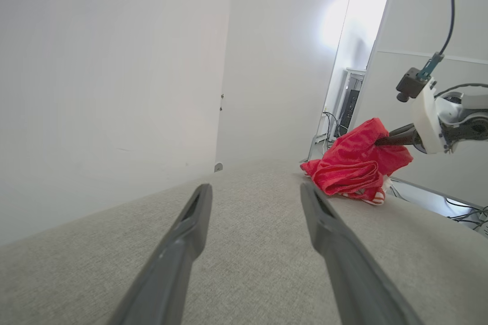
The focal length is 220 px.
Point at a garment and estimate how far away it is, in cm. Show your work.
Pixel: (356, 166)
Edge pixels: (336, 139), (385, 191)
Size in pixels = √((385 − 336)² + (191 − 139)²) = 71 px
Real size ≈ 12.0 cm
Depth = focal length × real size / size in pixels = 220 × 12.0 / 71 = 37.2 cm
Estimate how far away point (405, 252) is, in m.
0.25
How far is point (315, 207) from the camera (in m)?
0.08
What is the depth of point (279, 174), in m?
0.40
